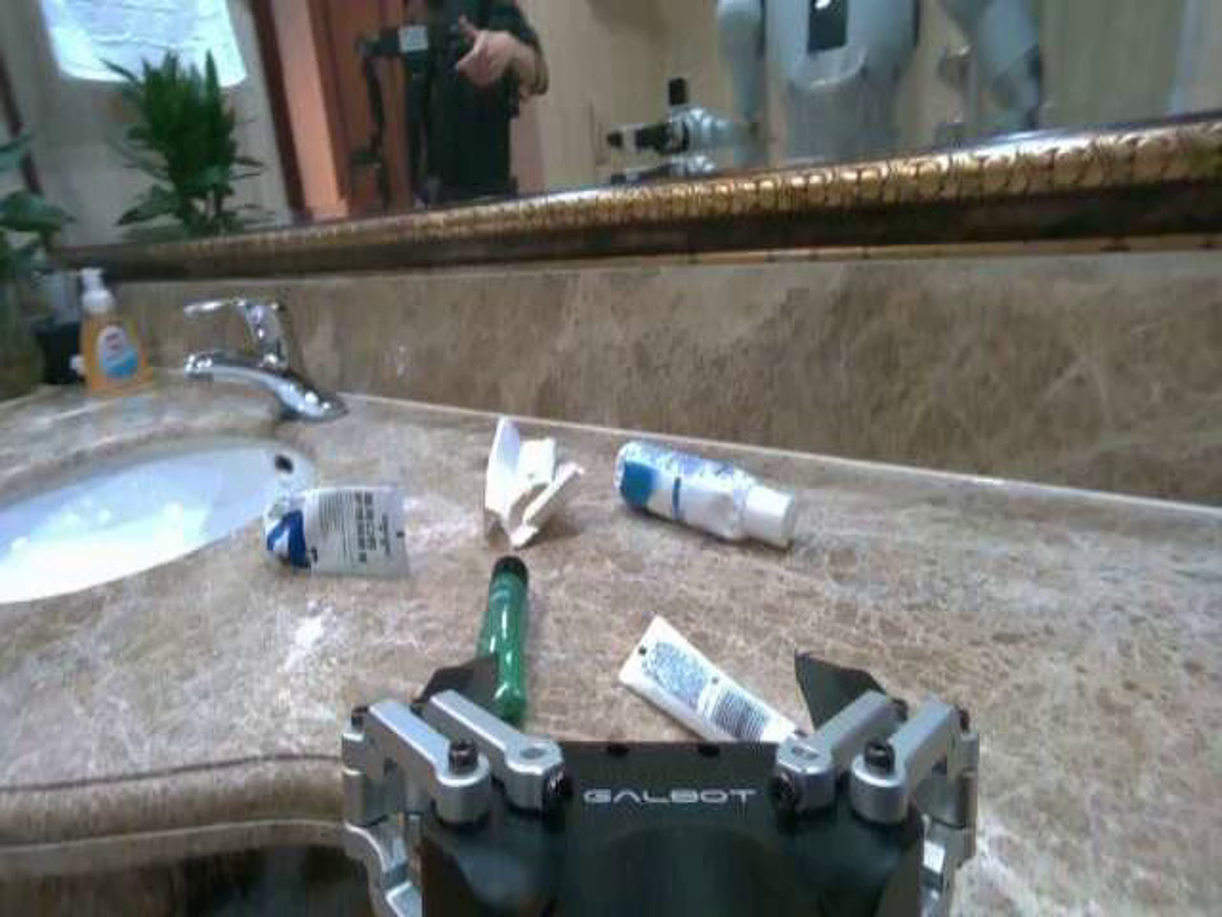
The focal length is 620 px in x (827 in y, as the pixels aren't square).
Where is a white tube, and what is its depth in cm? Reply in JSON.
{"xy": [715, 497], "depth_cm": 42.7}
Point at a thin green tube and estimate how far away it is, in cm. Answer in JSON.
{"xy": [516, 602], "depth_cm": 36.9}
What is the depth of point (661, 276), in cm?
56.8
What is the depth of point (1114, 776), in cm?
24.9
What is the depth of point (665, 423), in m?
0.603
